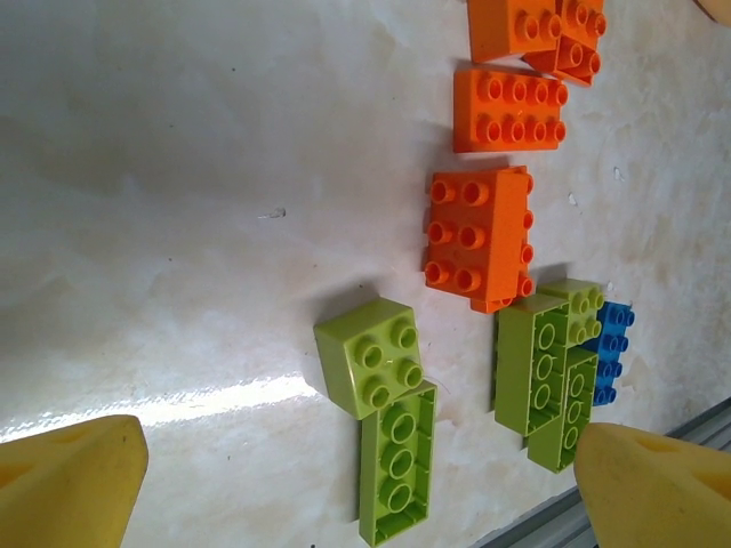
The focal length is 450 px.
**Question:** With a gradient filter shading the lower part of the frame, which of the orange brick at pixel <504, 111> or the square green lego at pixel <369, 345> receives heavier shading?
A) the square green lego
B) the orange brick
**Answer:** A

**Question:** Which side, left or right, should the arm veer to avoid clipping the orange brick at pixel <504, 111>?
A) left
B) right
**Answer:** A

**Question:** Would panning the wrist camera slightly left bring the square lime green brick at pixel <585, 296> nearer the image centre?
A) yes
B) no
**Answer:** B

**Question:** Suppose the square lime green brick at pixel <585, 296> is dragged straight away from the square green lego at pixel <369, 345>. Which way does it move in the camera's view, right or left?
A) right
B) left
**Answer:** A

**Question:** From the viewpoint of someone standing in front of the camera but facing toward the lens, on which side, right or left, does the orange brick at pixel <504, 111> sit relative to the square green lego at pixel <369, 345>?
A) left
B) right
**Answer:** A

